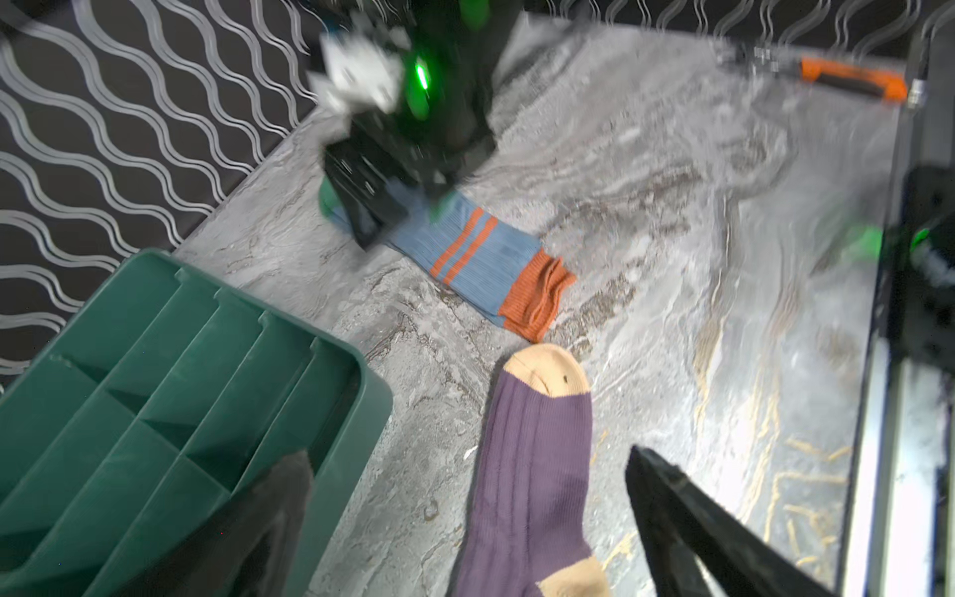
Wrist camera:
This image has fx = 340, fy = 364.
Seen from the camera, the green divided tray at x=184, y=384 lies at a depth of 29.8 cm.
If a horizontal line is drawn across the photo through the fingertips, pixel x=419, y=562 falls below it.
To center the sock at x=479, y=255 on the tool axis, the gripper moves 1.5 cm to the right and 5.1 cm down.
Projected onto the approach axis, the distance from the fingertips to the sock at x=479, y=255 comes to 27.2 cm.
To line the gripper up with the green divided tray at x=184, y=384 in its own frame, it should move 25.0 cm to the left and 12.3 cm down.
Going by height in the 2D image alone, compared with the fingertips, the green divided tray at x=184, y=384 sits higher.
